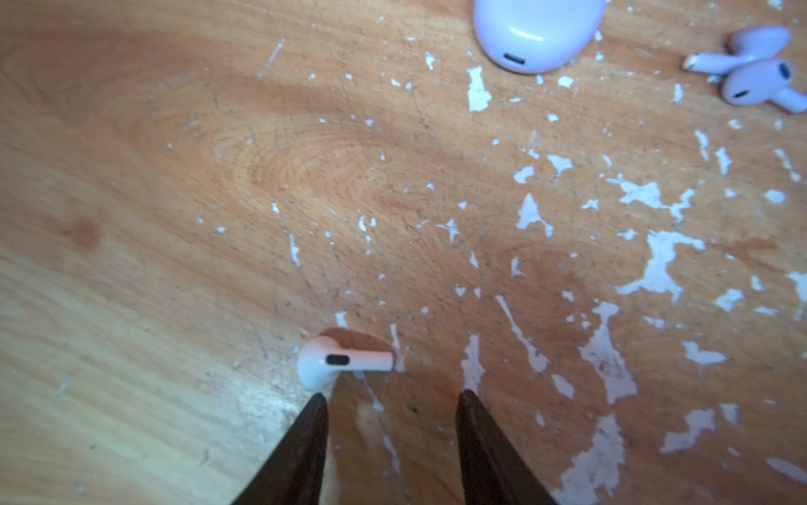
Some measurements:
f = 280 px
Determine the left-right offset of the white earbud at pixel (323, 358) from the fingertips.
0.024 meters left
Is the white earbud at pixel (323, 358) higher or lower than the gripper's aim point in the wrist camera, and by what distance?
0.008 meters up
Range to the white earbud at pixel (323, 358)?
roughly 0.100 meters
